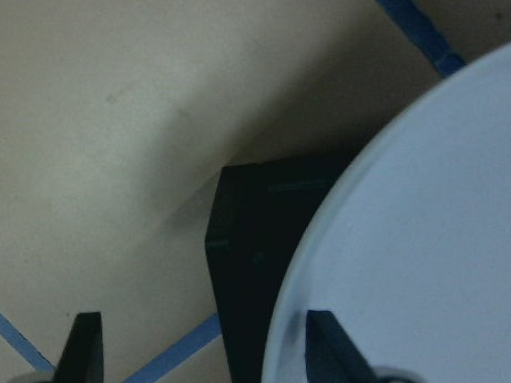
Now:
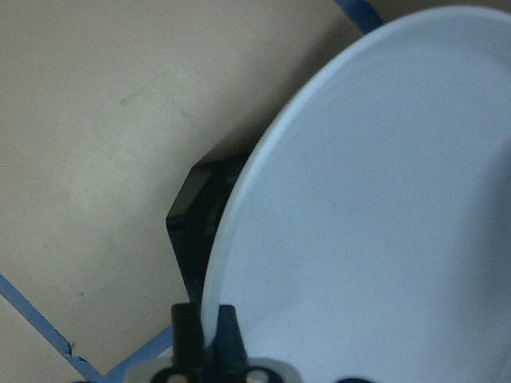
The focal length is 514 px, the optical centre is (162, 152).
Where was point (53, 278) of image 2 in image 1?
[35, 296]
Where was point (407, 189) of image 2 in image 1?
[446, 205]
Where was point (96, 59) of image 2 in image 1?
[79, 49]
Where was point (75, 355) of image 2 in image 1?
hidden
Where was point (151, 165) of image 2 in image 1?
[143, 170]
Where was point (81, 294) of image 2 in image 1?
[66, 314]
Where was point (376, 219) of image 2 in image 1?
[409, 241]
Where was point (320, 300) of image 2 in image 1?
hidden
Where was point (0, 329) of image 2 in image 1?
out of view
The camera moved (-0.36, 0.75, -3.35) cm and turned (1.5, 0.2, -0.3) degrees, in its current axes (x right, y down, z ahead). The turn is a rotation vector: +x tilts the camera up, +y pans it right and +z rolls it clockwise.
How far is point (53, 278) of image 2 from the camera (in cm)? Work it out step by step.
Match in image 1: (35, 296)
Lens distortion: small
Corrected for the turn = (35, 296) rotated by (-1.5, -0.2, 0.3) degrees = (31, 310)
Disparity in y = 310 - 278 = 32 px
Pixels from centre = 310 - 152 = 158 px
Depth = (focal length · move down - pixels from centre · move ahead) / disparity = (514 · 0.75 - 158 · (-3.35)) / 32 = (385.5 - (-529.3)) / 32 = 914.8 / 32 = 28.6 cm
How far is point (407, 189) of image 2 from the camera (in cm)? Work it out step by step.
Match in image 1: (446, 205)
Lens distortion: small
Corrected for the turn = (446, 205) rotated by (-1.5, -0.2, 0.3) degrees = (444, 220)
Disparity in x = 444 - 407 = 37 px
Pixels from centre = 444 - 162 = 282 px
Depth = (focal length · move right - pixels from centre · move ahead) / disparity = (514 · (-0.36) - 282 · (-3.35)) / 37 = (-185.04 - (-944.7)) / 37 = 759.66 / 37 = 20.5 cm
